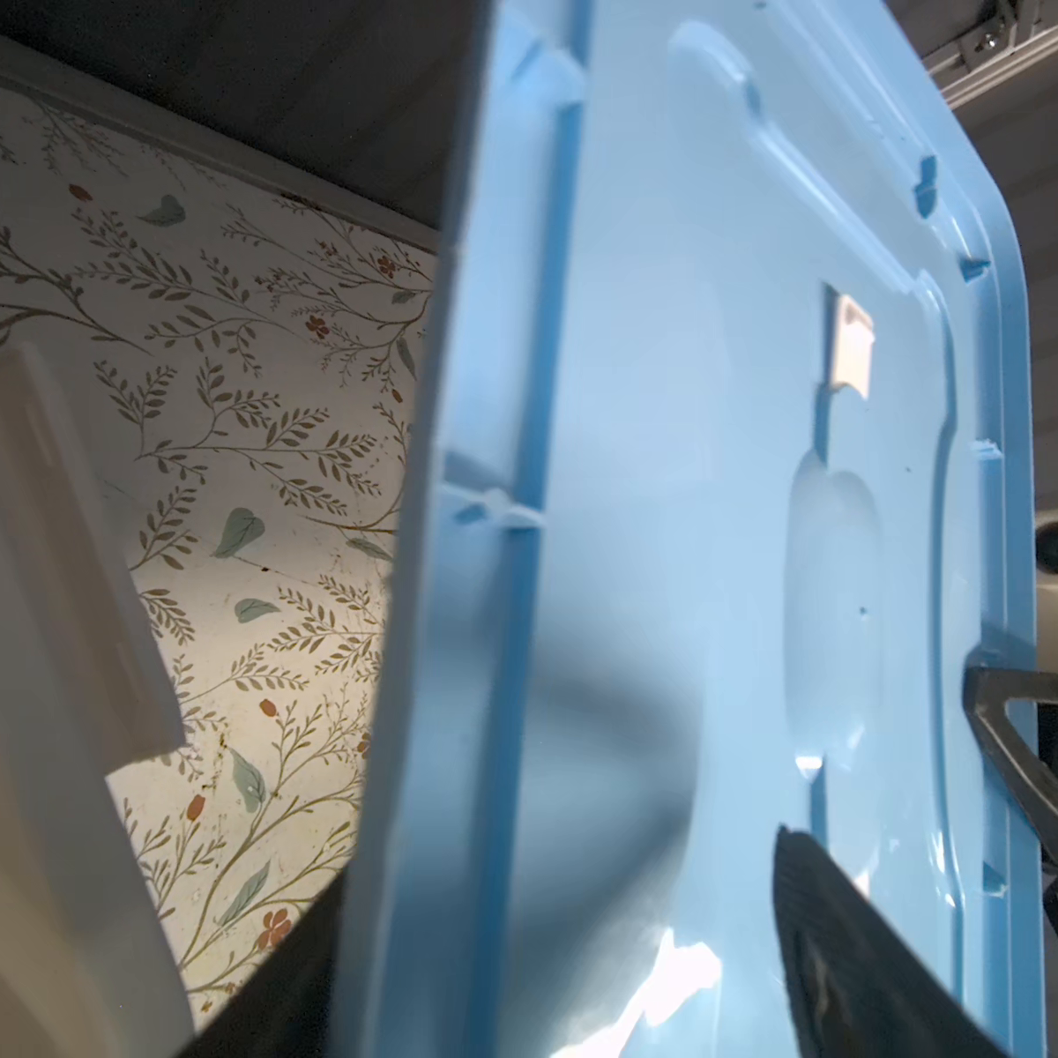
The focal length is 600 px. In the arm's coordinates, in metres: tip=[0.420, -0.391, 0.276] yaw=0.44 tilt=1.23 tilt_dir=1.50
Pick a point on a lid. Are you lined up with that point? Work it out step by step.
Lid: at (715, 570)
Where the gripper would land if it went straight down: (578, 873)
Error right in the image ~ 0.014 m
Error up in the image ~ 0.048 m
Image right, in the arm's axes = (cos(yaw), sin(yaw)) = (cos(0.44), sin(0.44)) = (0.905, 0.426)
Image up, in the arm's axes = (-sin(yaw), cos(yaw)) = (-0.426, 0.905)
Move = error right * image right + error up * image up = 0.014 * (0.905, 0.426) + 0.048 * (-0.426, 0.905) = (-0.008, 0.049) m
New position = tip + move = (0.420, -0.391) + (-0.008, 0.049) = (0.412, -0.342) m
Distance to move = sqrt((-0.008)**2 + 0.049**2) = 0.050 m
Lined up (within 0.02 m)? 0.050 >= 0.02, so no
